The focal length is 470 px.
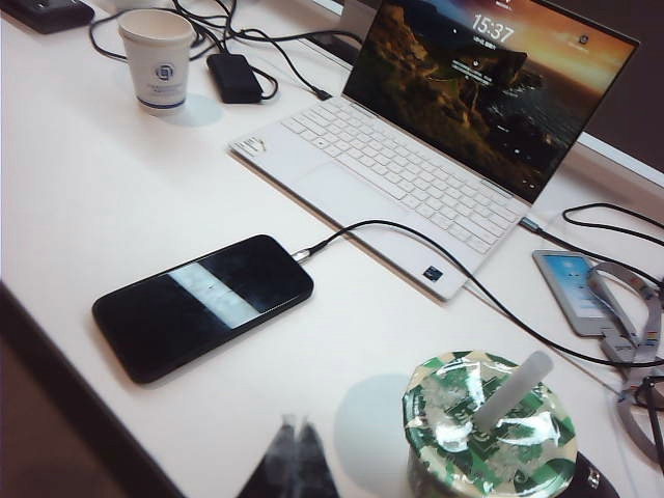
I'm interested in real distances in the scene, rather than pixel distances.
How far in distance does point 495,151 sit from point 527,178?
0.050m

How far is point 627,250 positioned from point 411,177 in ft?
0.871

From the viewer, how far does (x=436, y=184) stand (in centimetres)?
55.4

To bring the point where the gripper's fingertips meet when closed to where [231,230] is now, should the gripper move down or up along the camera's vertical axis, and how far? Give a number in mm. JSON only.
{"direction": "up", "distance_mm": 53}

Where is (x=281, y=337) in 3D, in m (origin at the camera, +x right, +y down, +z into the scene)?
(-0.045, 0.072, 0.377)

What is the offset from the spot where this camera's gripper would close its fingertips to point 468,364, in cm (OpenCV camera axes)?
(8.6, 3.3, 18.5)

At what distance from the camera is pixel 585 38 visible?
50.7 centimetres

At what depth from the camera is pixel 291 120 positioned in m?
0.589

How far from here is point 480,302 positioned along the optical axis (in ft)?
1.473

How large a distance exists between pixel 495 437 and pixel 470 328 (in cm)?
18.3

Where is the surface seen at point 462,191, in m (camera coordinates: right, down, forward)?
(0.146, -0.066, 0.555)

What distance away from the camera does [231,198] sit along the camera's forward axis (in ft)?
1.570

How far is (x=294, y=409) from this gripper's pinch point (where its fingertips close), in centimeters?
25.7

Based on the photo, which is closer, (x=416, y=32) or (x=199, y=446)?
(x=199, y=446)

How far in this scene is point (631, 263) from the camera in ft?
1.768

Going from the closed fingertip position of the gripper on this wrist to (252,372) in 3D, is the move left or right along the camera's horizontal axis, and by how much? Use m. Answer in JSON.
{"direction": "left", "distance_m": 0.055}

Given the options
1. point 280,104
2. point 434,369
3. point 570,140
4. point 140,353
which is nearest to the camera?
point 434,369

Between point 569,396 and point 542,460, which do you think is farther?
point 569,396

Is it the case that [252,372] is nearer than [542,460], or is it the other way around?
[542,460]

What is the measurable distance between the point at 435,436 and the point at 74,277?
301mm

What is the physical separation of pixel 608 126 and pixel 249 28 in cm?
56.6

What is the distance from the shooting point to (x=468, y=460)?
23.7 centimetres

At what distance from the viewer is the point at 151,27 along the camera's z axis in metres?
0.525

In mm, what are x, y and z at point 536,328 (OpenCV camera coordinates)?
(185, 75, 440)

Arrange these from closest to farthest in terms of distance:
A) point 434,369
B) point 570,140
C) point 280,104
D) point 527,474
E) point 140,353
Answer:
point 527,474 → point 434,369 → point 140,353 → point 570,140 → point 280,104

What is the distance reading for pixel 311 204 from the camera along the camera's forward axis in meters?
0.488

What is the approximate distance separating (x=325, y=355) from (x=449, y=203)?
249 millimetres
